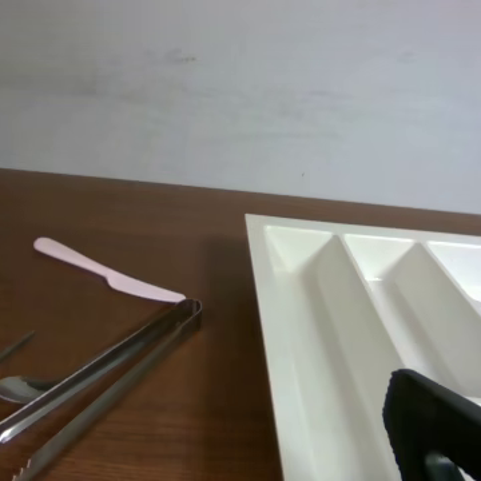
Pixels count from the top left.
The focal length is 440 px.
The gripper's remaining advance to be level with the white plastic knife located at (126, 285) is 277 mm.
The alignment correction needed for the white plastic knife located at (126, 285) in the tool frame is 54 mm left and 144 mm down.
